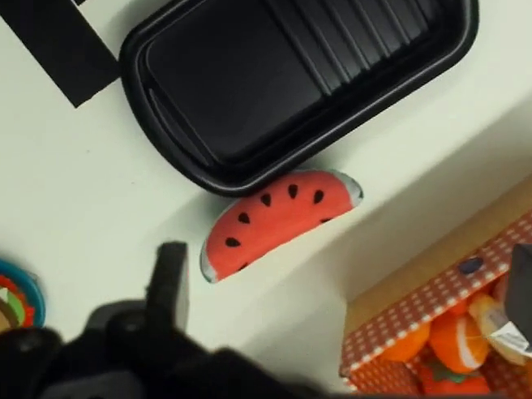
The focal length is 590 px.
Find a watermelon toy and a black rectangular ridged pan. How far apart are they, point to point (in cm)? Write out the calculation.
Watermelon toy: at (312, 195), depth ≈ 44.4 cm
Black rectangular ridged pan: at (327, 21), depth ≈ 44.4 cm
Gap across the image ≈ 13.1 cm
Depth gap = 44.4 − 44.4 = 0.0 cm
Total distance = √(gap across the image² + depth gap²) = √(13.1² + 0.0²) = 13.1 cm
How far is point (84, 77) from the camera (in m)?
0.46
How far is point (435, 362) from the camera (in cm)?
52.3
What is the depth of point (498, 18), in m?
0.45
